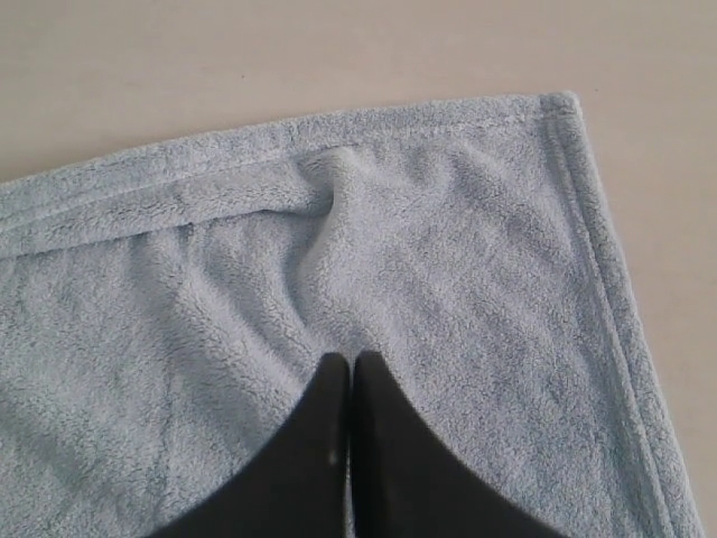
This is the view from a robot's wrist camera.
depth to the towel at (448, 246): 31.5 cm
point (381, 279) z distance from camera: 30.4 cm
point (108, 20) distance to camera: 37.8 cm
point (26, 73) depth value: 35.5 cm
